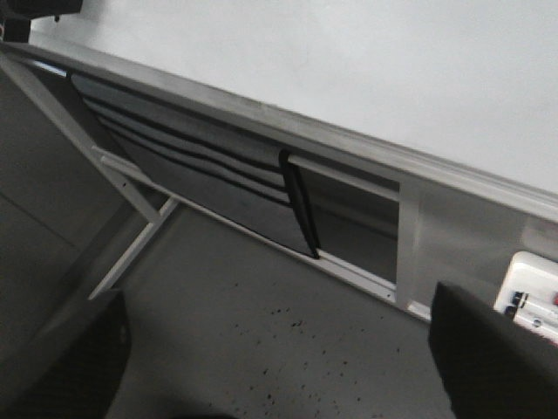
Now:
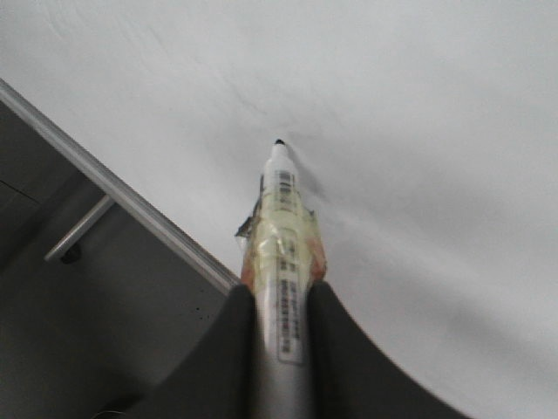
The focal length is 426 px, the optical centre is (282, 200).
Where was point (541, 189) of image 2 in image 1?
out of view
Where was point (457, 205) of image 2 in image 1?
out of view
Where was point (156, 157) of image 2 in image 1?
[201, 32]
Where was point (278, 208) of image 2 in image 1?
out of view
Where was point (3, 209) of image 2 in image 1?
[51, 257]
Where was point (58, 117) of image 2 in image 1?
[129, 45]
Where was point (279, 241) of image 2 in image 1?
out of view
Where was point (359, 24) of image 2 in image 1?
out of view
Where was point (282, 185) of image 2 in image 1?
out of view
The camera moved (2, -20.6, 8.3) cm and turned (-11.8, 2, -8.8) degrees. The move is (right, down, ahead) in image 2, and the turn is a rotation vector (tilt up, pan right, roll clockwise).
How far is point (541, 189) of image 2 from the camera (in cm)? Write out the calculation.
Same point in image 1: out of view, so can't triangulate
Depth ≈ 12.8 cm
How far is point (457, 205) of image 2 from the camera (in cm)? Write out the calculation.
Same point in image 1: out of view, so can't triangulate
Depth ≈ 14.9 cm
